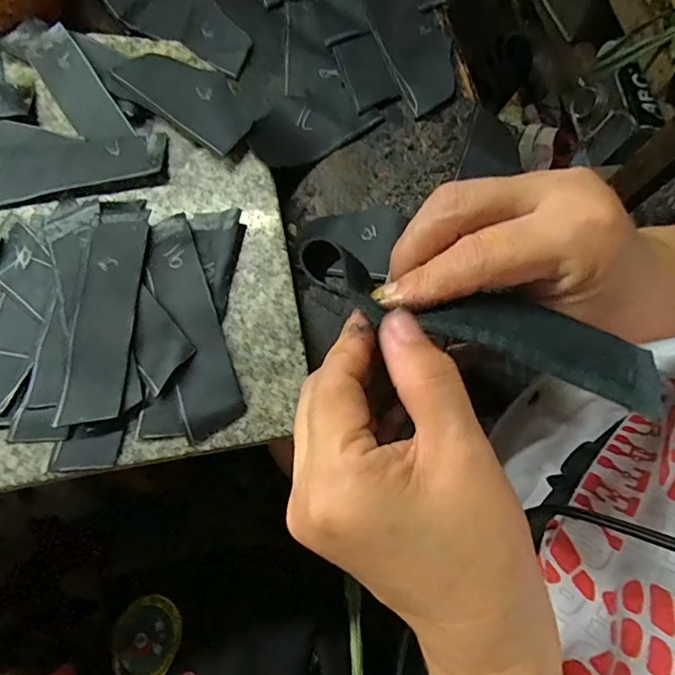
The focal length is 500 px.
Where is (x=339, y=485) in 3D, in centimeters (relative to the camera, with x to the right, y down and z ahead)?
(0.1, 4.5, 15.0)

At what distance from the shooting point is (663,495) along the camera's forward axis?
0.772 feet

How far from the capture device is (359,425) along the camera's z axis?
0.16 m

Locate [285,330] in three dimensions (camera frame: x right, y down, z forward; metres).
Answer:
(-0.027, -0.004, 0.265)

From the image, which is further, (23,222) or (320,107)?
(320,107)

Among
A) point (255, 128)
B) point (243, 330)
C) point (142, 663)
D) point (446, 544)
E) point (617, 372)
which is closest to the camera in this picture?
point (446, 544)

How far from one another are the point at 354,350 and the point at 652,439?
0.654 feet

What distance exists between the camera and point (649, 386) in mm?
178

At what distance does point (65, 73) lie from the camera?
30.6 centimetres

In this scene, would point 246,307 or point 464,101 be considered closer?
point 246,307

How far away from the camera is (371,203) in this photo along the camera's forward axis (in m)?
0.30

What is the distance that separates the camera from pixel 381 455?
159mm

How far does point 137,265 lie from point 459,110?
220 mm

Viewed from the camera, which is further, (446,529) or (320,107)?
(320,107)

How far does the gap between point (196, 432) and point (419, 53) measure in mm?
278

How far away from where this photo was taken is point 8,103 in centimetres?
29.9

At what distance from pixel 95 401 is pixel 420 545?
0.17m

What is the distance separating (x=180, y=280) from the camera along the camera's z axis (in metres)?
0.27

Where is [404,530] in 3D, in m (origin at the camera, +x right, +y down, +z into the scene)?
(0.020, 0.058, 0.149)

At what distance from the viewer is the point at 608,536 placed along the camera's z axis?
26.5 centimetres

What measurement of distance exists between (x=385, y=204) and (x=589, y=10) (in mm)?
929

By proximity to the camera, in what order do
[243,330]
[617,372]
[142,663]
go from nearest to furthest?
1. [617,372]
2. [243,330]
3. [142,663]

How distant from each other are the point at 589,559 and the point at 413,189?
0.752ft
